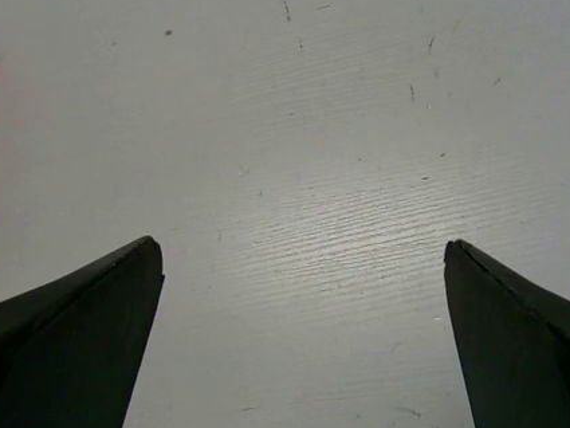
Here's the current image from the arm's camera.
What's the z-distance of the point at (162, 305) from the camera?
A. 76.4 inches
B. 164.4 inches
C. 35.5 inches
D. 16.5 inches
D.
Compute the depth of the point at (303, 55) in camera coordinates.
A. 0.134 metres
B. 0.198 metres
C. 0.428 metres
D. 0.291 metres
C.
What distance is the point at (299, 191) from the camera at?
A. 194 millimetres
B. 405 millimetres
B.
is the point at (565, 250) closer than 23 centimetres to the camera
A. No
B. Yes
A.
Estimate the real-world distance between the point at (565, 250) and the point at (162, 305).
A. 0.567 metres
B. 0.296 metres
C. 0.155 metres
B.
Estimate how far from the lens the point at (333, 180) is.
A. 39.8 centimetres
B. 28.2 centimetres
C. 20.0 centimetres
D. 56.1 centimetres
A.
